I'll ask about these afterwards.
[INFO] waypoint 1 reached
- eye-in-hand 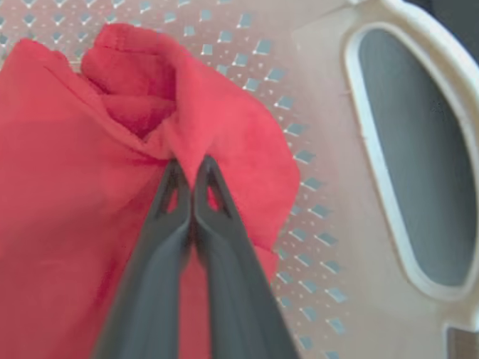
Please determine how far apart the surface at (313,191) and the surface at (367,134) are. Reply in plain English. Roughly 3.3cm in a straight line.
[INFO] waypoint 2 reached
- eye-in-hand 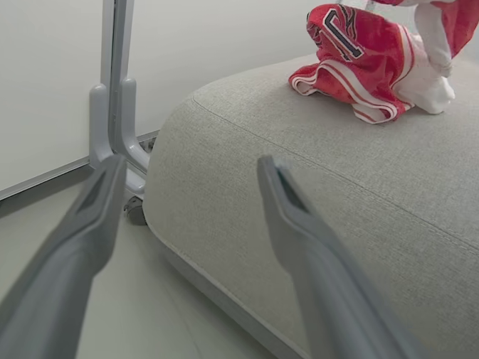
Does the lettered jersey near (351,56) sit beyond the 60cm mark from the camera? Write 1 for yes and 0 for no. 0
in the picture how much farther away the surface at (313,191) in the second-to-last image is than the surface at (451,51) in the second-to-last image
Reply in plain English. Looks like 5.4cm.
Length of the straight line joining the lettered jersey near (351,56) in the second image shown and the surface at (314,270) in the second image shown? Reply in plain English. Just about 36.4cm.
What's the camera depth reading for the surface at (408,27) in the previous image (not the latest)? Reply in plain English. 9.6cm, roughly.
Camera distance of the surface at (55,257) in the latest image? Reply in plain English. Close to 7.0cm.
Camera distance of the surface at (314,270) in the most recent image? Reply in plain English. It's about 6.7cm away.
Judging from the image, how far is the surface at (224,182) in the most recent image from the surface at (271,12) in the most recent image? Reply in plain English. It comes to 82.5cm.
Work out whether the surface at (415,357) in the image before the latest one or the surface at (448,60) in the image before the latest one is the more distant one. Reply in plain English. Probably the surface at (415,357) in the image before the latest one.
